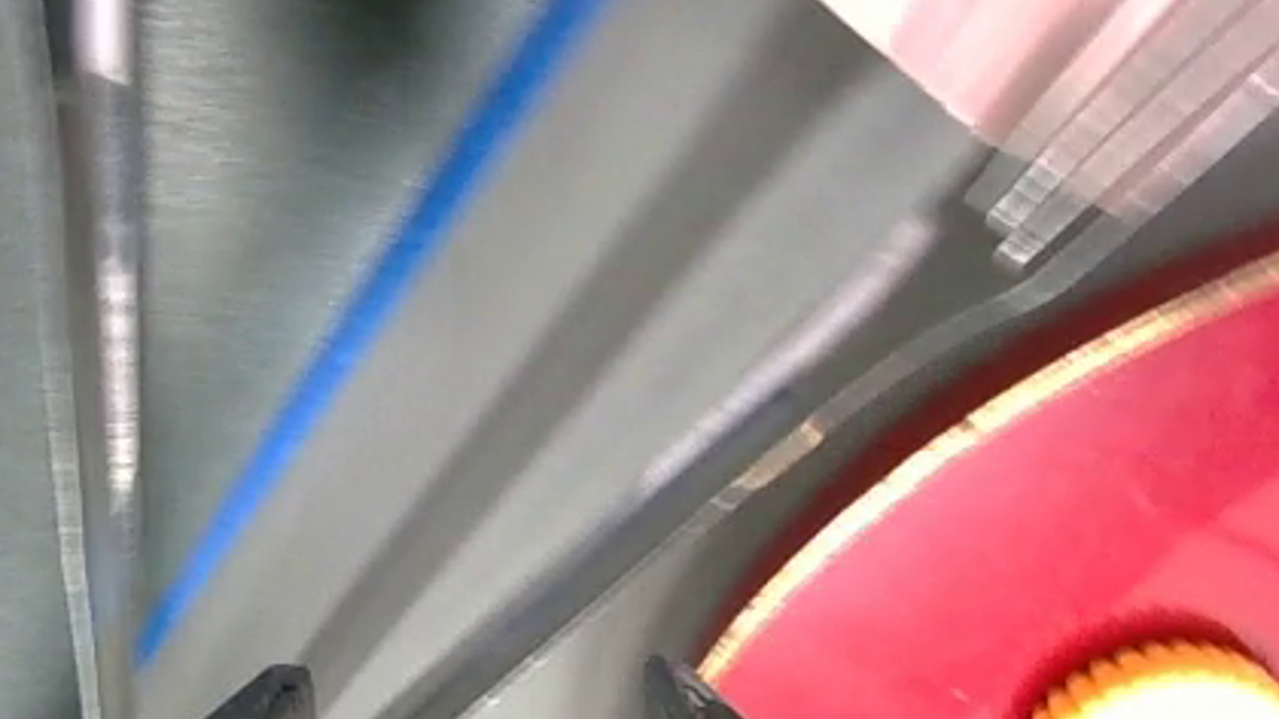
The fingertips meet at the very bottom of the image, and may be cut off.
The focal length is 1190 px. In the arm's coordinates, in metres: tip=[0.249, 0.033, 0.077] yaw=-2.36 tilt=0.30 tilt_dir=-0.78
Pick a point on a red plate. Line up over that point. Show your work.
Red plate: pixel (1192, 473)
Spot straight below the gripper: (479, 446)
Gap right in the picture ≈ 0.120 m
Gap up in the picture ≈ -0.003 m
Picture right, in the arm's axes = (cos(yaw), sin(yaw)) = (cos(-2.36), sin(-2.36)) = (-0.710, -0.704)
Picture up, in the arm's axes = (-sin(yaw), cos(yaw)) = (0.704, -0.710)
Move = gap right × picture right + gap up × picture up = 0.120 × (-0.710, -0.704) + (-0.003) × (0.704, -0.710) = (-0.087, -0.082) m
New position = tip + move = (0.249, 0.033) + (-0.087, -0.082) = (0.162, -0.049) m
Distance to move = √((-0.087)² + (-0.082)²) = 0.120 m
Lined up already (within 0.02 m)? 0.120 ≥ 0.02, so no
